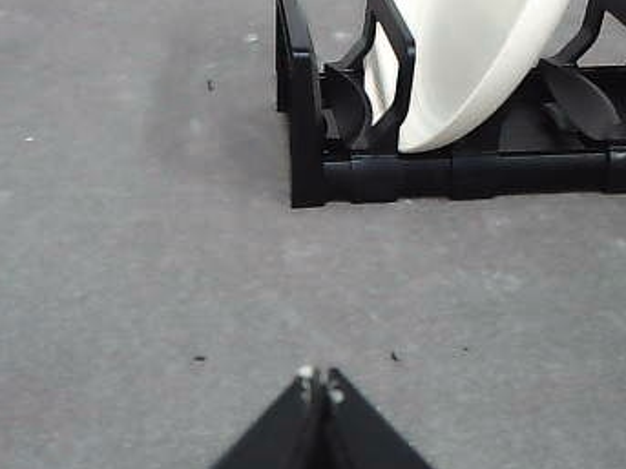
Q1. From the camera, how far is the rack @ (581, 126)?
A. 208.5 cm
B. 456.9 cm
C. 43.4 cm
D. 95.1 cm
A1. C

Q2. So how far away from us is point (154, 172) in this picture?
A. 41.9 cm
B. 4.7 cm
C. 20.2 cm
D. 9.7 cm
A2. A

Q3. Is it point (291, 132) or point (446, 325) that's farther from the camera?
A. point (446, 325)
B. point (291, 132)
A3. B

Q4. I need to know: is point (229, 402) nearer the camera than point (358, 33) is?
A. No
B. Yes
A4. B

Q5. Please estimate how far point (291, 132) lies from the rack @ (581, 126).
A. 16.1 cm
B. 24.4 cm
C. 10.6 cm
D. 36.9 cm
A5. A

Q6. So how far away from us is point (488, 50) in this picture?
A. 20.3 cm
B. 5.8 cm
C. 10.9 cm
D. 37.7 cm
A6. D

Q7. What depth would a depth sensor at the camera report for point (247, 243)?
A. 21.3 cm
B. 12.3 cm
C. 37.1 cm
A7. C

